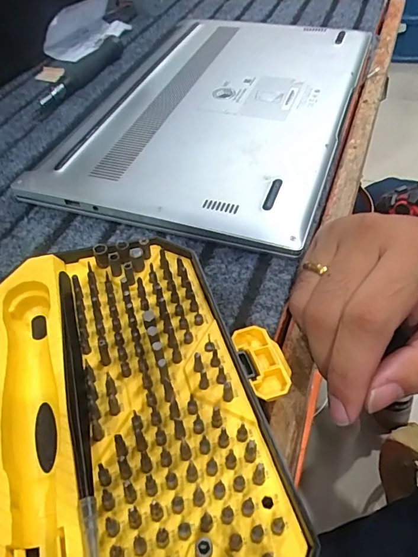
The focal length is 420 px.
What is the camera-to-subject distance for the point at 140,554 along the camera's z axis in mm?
143

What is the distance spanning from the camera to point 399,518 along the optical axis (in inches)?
15.20

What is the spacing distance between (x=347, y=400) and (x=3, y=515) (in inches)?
5.38

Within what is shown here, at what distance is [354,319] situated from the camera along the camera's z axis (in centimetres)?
17.0

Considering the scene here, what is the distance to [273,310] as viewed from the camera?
0.760 ft

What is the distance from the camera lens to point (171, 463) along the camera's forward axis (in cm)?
16.4

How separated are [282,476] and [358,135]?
0.277 metres

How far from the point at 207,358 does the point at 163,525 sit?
0.228 feet

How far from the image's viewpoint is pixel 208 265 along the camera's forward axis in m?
0.256

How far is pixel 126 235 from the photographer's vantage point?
0.280 meters

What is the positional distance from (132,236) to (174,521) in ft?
0.584

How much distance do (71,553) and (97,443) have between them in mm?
39

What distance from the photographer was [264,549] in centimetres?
14.4

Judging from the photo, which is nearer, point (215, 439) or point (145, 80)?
point (215, 439)

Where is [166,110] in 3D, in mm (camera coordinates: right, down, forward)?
(-38, -150, 370)

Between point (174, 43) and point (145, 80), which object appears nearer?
point (145, 80)

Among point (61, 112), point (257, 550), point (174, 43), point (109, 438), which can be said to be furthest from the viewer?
point (174, 43)

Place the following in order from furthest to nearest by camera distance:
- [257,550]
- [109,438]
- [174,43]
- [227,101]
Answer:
1. [174,43]
2. [227,101]
3. [109,438]
4. [257,550]

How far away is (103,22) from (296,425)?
0.543 meters

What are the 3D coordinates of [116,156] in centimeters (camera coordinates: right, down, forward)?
(-6.9, -9.0, 30.9)

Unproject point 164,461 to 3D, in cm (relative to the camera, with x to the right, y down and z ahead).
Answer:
(-1.8, 7.2, 16.4)

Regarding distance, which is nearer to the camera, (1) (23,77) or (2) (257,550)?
(2) (257,550)

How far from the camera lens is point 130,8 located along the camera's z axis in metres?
0.530
